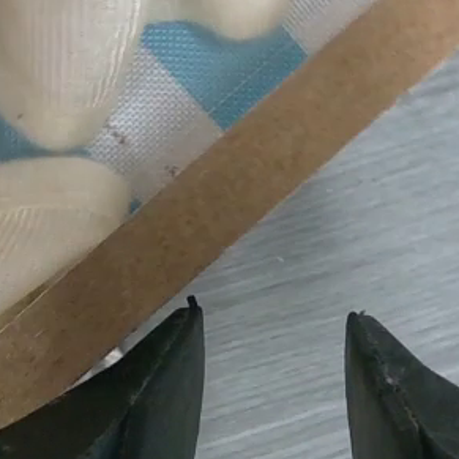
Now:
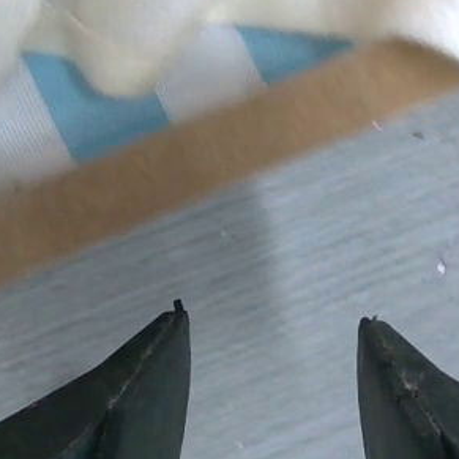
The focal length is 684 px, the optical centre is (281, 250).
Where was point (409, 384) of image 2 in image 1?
on the gripper
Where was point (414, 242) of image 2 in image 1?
out of view
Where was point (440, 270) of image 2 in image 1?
out of view
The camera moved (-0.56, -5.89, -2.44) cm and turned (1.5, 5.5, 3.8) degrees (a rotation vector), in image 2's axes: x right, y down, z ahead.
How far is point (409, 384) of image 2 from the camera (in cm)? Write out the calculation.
In image 1: it moves with the camera, so can't triangulate
Depth ≈ 9.9 cm
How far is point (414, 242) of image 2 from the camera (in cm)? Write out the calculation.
In image 1: out of view, so can't triangulate
Depth ≈ 24.2 cm
